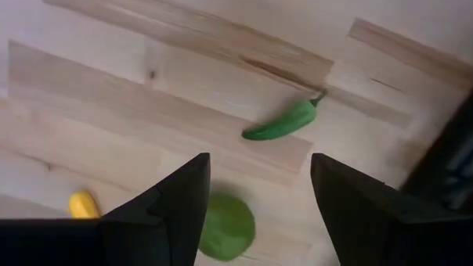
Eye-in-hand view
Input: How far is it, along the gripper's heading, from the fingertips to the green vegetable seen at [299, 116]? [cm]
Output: Still 6.1 cm.
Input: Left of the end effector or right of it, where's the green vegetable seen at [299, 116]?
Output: Right.
